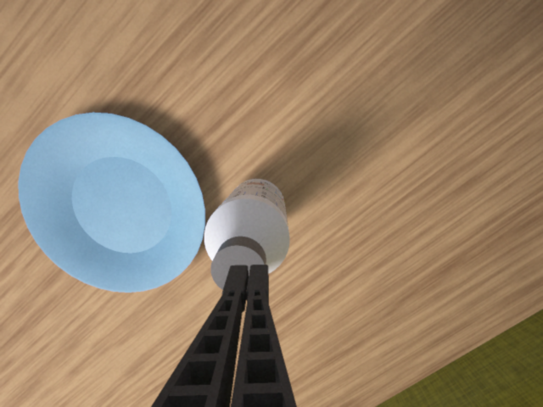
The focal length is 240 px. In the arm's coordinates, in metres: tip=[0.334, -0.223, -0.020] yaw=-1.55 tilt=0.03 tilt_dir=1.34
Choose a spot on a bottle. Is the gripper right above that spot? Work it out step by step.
Bottle: pixel (248, 230)
Where the gripper would land: (253, 253)
Offset right in the image ≈ -0.005 m
Offset up in the image ≈ 0.006 m
Image right, in the arm's axes = (cos(yaw), sin(yaw)) = (cos(-1.55), sin(-1.55)) = (0.021, -1.000)
Image up, in the arm's axes = (-sin(yaw), cos(yaw)) = (1.000, 0.021)
Move = offset right * image right + offset up * image up = -0.005 * (0.021, -1.000) + 0.006 * (1.000, 0.021) = (0.006, 0.005) m
Goal = tip + move = (0.334, -0.223) + (0.006, 0.005) = (0.340, -0.218) m
Length of the move = sqrt(0.006^2 + 0.005^2) = 0.008 m
Lined up (within 0.02 m)? 0.008 < 0.02, so yes
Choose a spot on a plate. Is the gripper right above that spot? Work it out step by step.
Plate: pixel (111, 202)
Where the gripper would land: (253, 253)
Offset right in the image ≈ -0.169 m
Offset up in the image ≈ -0.001 m
Image right, in the arm's axes = (cos(yaw), sin(yaw)) = (cos(-1.55), sin(-1.55)) = (0.021, -1.000)
Image up, in the arm's axes = (-sin(yaw), cos(yaw)) = (1.000, 0.021)
Move = offset right * image right + offset up * image up = -0.169 * (0.021, -1.000) + (-0.001) * (1.000, 0.021) = (-0.005, 0.169) m
Goal = tip + move = (0.334, -0.223) + (-0.005, 0.169) = (0.329, -0.054) m
Length of the move = sqrt((-0.005)^2 + 0.169^2) = 0.169 m
Lined up (within 0.02 m)? 0.169 >= 0.02, so no
